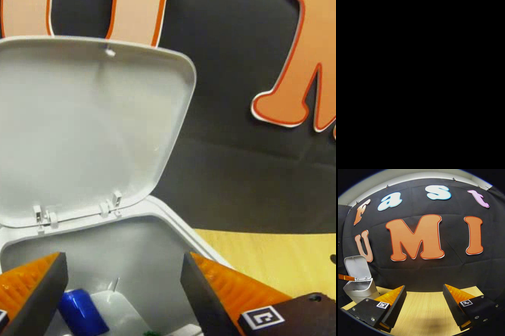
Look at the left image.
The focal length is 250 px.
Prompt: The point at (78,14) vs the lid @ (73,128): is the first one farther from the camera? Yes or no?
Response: yes

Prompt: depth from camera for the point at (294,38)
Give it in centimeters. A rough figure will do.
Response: 30 cm

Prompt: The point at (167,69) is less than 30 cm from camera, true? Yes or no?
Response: yes

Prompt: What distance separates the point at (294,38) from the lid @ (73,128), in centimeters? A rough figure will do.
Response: 37 cm

